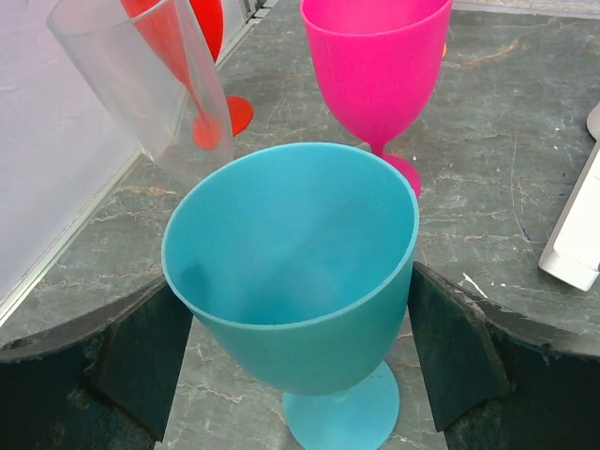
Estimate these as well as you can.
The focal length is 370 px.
Give the depth of point x=256, y=20 relative to the camera. No need to be exact.
568 millimeters
Which of point x=436, y=96 and point x=560, y=280 is at the front, depth-wise?
Point x=560, y=280
Please estimate how far point x=560, y=280 lies from point x=67, y=93. No need to be exact.
492 millimeters
From where this photo was taken, how far away is point x=559, y=195? No need to be exact.
297 millimeters
